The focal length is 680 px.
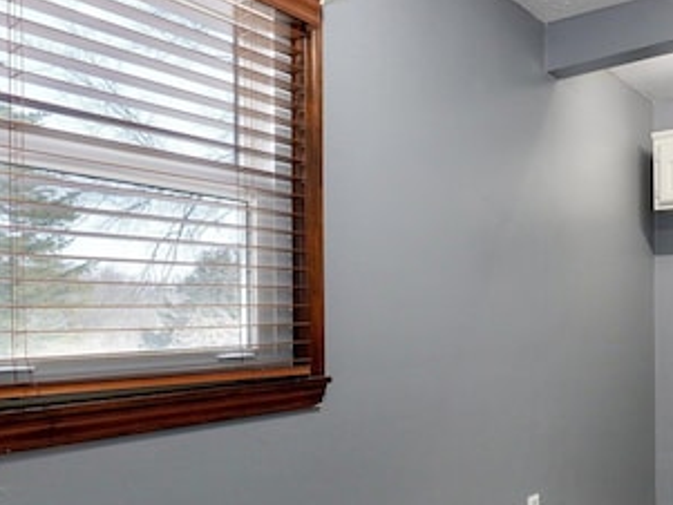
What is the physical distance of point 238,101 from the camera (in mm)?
1687

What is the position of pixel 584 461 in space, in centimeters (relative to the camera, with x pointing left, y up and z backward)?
(-110, -93, -283)

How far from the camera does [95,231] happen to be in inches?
56.1

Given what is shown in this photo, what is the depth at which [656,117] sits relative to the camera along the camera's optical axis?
3636 millimetres

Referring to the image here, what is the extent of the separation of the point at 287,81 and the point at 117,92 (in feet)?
1.46

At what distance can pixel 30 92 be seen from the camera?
1350 mm

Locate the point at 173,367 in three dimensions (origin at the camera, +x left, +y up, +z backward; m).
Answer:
(0.34, -0.25, -1.53)

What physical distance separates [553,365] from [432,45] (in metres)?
1.35

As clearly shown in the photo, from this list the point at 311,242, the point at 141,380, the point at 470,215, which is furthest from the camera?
the point at 470,215

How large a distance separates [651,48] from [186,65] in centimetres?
172

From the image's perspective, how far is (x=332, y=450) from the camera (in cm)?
179

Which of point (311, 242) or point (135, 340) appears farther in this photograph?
point (311, 242)

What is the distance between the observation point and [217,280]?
1.62 metres

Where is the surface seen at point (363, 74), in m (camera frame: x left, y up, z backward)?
(-0.09, 0.49, -1.96)

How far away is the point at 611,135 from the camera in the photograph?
3221 mm

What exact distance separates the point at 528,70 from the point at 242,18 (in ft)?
4.45

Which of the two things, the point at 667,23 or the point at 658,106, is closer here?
the point at 667,23

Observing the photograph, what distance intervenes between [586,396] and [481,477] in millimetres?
879

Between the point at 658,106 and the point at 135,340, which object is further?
the point at 658,106

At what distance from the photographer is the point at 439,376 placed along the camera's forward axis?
7.01ft

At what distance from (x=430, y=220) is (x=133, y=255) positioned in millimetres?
979

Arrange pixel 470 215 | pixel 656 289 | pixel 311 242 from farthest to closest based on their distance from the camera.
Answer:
pixel 656 289 → pixel 470 215 → pixel 311 242

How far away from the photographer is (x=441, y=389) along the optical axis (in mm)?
2141
